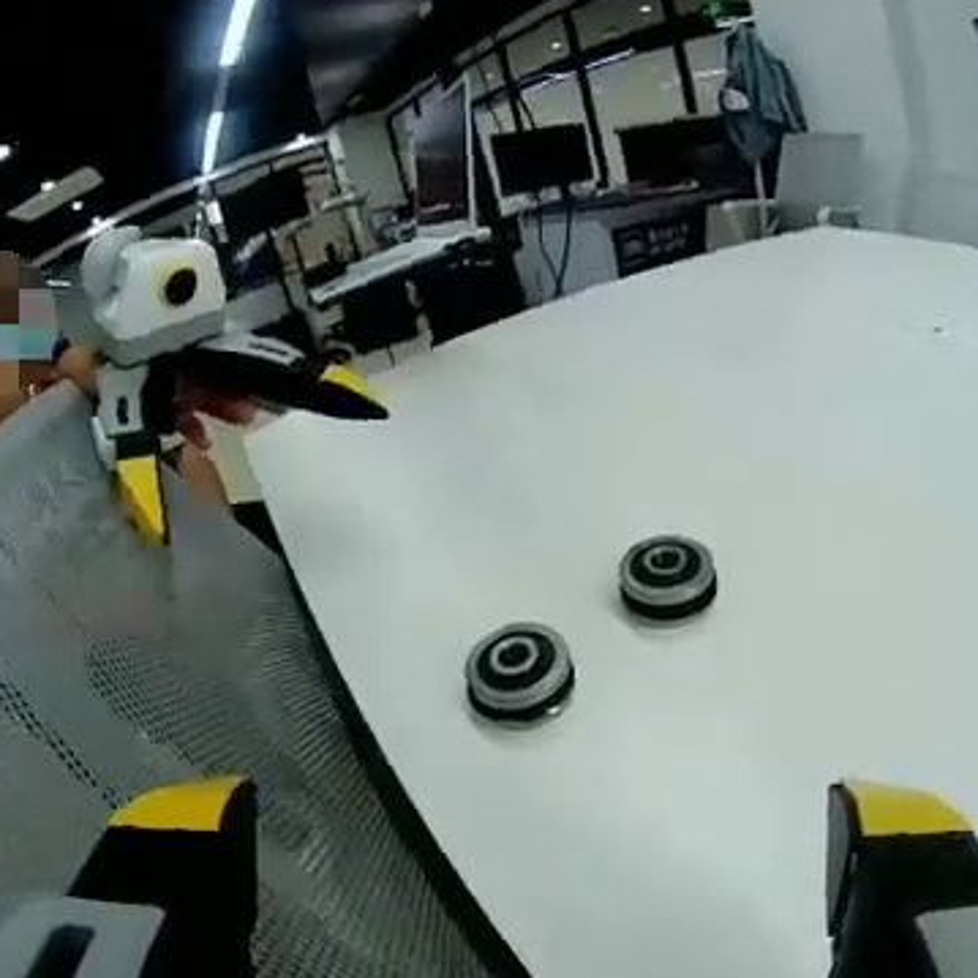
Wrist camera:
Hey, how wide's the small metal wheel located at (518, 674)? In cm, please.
Somewhere near 4.1 centimeters.

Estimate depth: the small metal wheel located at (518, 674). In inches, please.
Around 8.4 inches.

